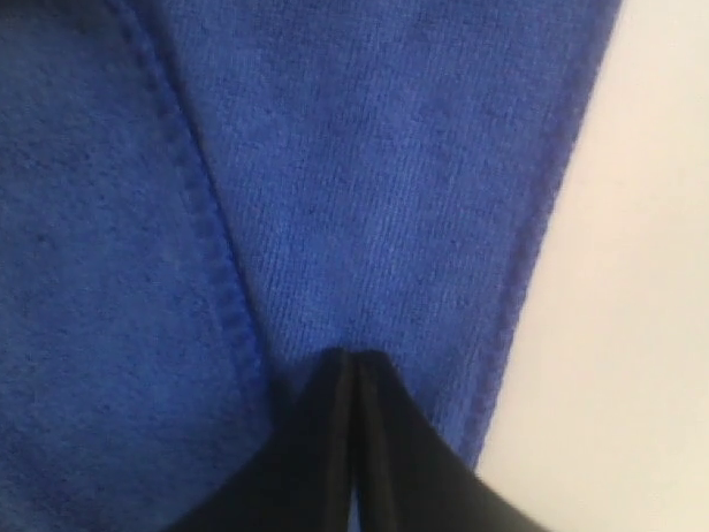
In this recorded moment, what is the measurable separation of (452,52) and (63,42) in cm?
7.2

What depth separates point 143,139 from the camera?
0.352 ft

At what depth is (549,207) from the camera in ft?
0.362

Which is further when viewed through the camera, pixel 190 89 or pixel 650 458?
pixel 650 458

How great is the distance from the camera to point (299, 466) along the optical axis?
0.249ft

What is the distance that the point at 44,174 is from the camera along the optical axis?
108 mm

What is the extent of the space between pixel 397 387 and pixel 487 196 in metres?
0.041

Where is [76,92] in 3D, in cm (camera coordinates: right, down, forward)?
(-5.2, -3.2, 10.5)

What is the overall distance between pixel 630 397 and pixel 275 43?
0.101 meters

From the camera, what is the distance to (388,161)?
10.8cm

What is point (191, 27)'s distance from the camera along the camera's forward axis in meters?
0.101

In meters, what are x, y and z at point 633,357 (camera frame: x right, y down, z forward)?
(0.057, 0.019, 0.118)

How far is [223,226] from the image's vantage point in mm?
111

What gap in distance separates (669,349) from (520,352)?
0.030 m

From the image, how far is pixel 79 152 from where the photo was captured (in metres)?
0.108

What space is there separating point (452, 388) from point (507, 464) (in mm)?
24

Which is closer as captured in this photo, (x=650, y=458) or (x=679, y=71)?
(x=679, y=71)

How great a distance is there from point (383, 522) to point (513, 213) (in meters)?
0.067

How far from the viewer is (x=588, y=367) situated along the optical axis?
0.391ft

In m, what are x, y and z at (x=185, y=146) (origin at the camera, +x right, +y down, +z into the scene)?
(-0.032, -0.023, 0.107)
